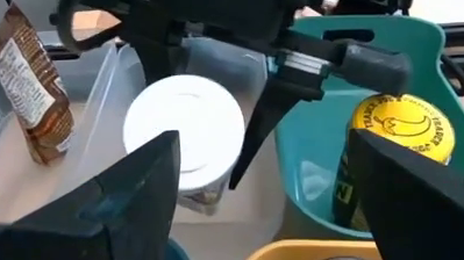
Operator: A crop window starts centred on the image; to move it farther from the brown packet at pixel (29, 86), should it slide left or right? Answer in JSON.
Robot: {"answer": "right"}
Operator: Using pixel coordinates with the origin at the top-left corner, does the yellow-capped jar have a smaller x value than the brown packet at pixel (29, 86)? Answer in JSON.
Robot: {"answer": "no"}
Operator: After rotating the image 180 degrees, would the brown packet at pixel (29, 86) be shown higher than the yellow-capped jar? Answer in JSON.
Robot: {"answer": "no"}
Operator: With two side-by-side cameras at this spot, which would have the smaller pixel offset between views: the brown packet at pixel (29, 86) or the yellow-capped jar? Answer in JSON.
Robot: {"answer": "the brown packet"}
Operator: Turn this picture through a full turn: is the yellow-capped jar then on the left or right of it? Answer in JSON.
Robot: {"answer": "right"}
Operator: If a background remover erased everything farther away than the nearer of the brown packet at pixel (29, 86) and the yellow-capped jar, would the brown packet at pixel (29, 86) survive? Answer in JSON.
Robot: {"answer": "no"}
